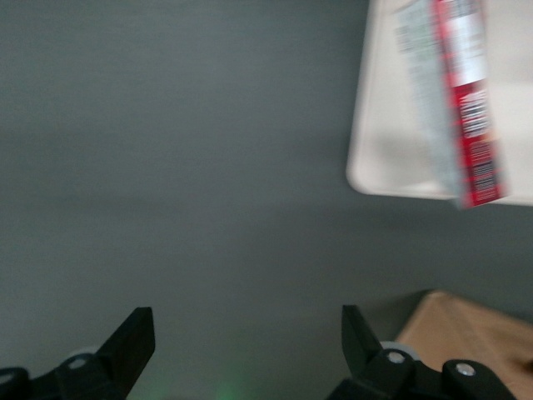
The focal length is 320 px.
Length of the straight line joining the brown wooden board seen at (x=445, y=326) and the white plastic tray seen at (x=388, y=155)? about 28.5 centimeters
